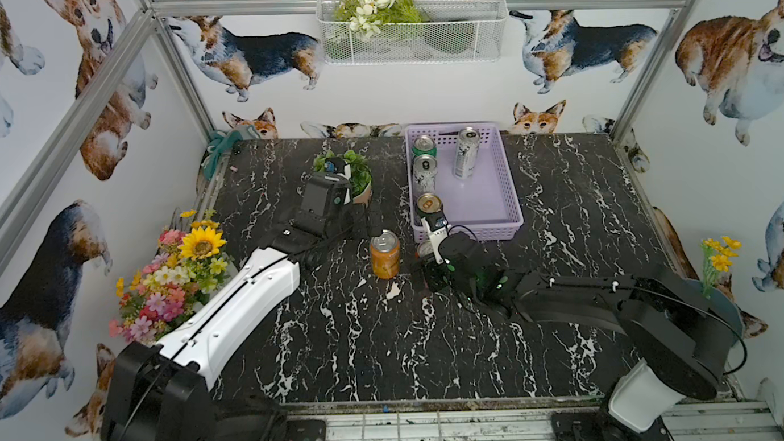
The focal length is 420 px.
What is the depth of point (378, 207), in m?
0.761
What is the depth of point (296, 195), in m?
1.118
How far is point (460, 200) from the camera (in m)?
1.133
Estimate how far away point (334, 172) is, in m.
0.742
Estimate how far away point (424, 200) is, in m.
0.957
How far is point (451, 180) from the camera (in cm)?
114.5
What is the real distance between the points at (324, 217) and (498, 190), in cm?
61.7
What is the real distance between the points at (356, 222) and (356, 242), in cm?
28.5
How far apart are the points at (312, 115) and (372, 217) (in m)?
0.554
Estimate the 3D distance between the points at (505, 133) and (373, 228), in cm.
67.0
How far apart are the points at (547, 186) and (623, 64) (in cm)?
37.4
